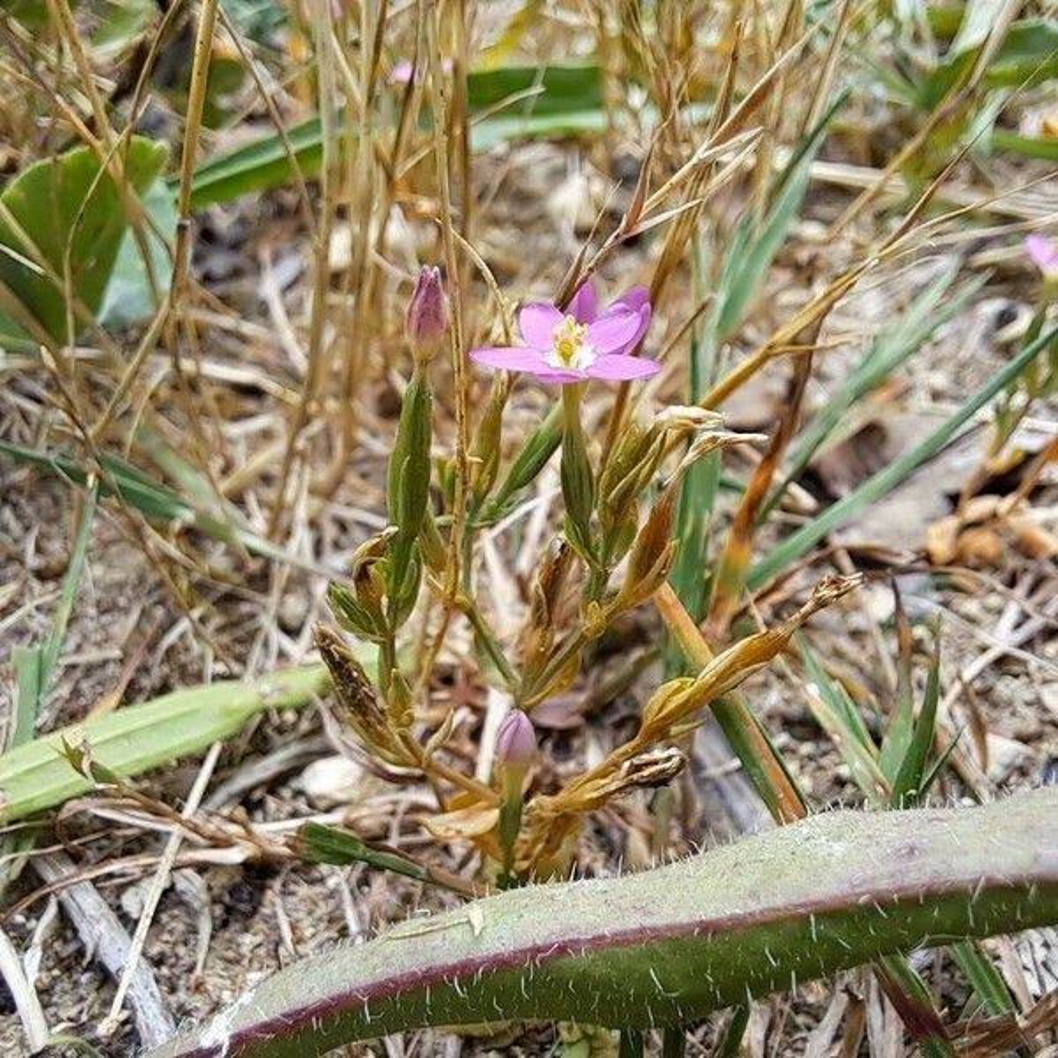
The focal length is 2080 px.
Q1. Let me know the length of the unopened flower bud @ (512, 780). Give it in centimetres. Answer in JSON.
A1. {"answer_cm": 1.2}

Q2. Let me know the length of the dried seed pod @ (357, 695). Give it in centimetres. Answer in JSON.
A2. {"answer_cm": 1.0}

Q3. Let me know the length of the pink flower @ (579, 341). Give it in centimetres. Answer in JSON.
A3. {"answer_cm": 1.2}

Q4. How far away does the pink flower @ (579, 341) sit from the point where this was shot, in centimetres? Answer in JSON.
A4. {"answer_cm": 13.7}

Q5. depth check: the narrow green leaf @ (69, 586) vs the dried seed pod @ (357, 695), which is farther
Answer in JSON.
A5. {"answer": "narrow green leaf"}

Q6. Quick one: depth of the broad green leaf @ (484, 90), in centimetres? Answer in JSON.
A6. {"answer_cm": 19.8}

